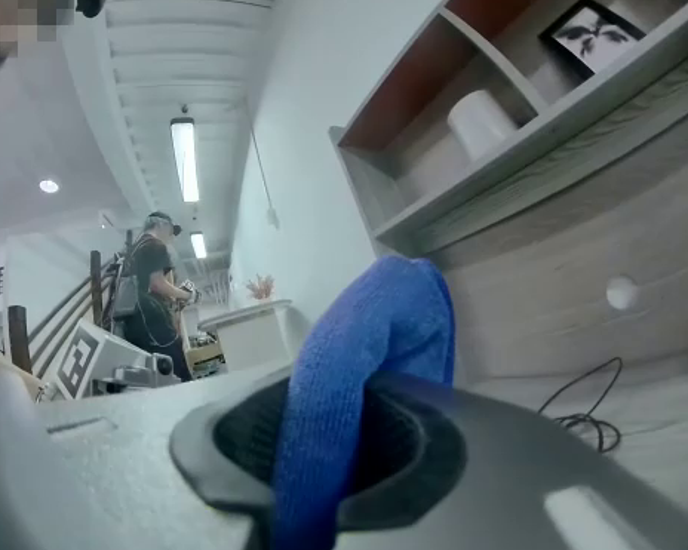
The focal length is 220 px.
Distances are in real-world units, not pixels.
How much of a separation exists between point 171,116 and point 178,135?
1.394ft

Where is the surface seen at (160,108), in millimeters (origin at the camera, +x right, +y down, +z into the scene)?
(-1602, -1439, 1265)

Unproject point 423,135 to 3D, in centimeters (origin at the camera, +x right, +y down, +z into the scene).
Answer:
(16.9, -28.2, 39.7)

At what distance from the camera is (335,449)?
0.073 meters

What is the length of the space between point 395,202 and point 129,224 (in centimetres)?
390.0

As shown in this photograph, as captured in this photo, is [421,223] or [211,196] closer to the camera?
[421,223]

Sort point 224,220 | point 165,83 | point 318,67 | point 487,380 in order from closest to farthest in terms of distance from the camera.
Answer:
point 487,380, point 318,67, point 165,83, point 224,220

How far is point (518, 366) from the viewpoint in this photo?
1.136 ft

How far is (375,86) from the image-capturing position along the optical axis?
0.300 meters

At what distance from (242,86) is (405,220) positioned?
216.6 centimetres

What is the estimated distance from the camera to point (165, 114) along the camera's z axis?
1.342 meters

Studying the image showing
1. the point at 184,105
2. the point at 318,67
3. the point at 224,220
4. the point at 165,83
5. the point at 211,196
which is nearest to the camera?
the point at 318,67

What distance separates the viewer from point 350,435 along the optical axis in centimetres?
7.6

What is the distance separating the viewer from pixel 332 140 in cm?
43.2

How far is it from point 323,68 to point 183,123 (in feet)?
4.468

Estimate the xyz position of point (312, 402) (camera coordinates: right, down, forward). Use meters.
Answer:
(-0.010, 0.043, 0.070)

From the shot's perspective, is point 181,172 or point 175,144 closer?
point 175,144

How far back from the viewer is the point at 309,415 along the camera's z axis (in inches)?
2.79

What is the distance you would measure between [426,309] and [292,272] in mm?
1238

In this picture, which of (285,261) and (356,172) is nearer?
(356,172)

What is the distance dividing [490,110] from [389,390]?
1.094 ft

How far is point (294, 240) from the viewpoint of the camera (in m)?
1.184

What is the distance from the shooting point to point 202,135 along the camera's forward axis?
176.5 centimetres
